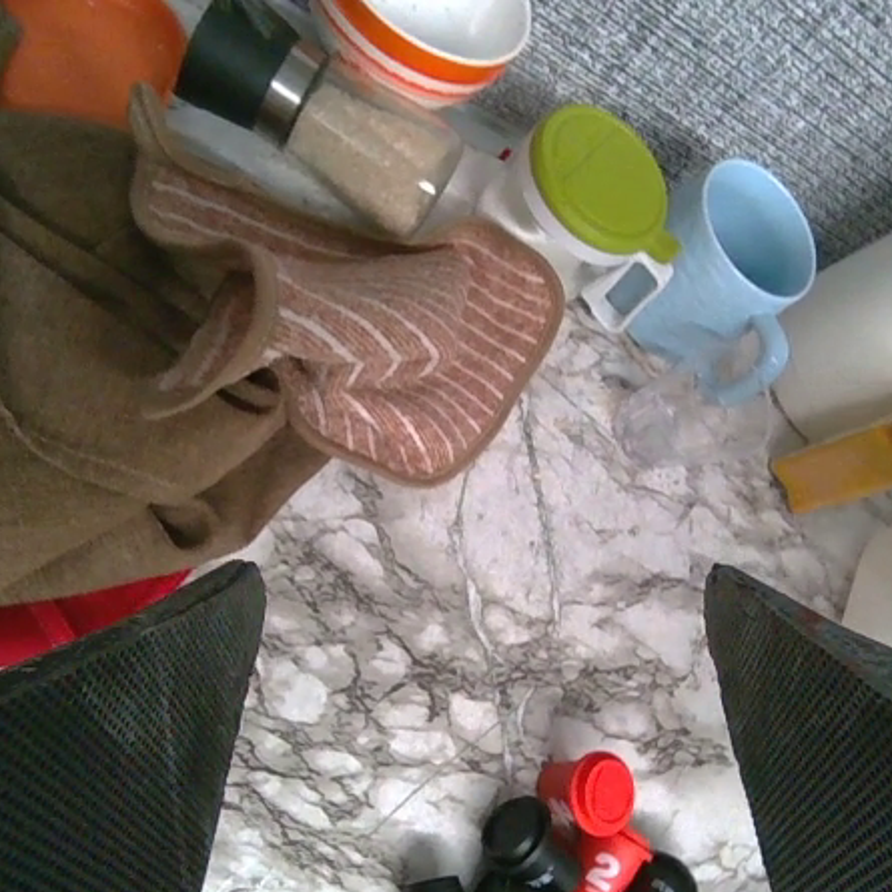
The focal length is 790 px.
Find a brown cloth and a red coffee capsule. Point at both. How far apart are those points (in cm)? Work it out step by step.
Brown cloth: pixel (19, 319), depth ≈ 26.2 cm
Red coffee capsule: pixel (590, 792), depth ≈ 34.9 cm
Gap across the image ≈ 28.1 cm
Depth gap = 34.9 - 26.2 = 8.7 cm
Total distance = √(gap across the image² + depth gap²) = √(28.1² + 8.7²) = 29.4 cm
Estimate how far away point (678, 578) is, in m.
0.466
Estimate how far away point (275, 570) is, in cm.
34.8
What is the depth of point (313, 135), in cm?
37.5
